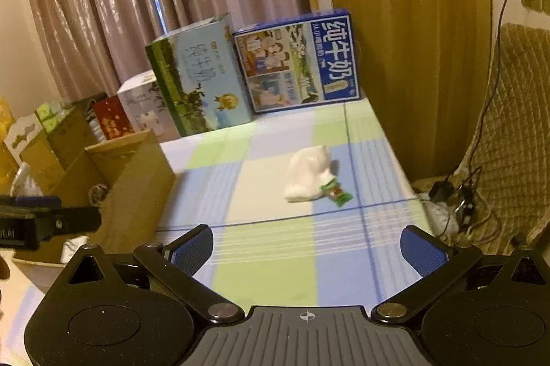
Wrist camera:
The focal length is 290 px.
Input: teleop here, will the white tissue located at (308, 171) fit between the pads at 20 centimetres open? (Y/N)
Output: Y
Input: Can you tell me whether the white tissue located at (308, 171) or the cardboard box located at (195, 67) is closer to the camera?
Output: white tissue
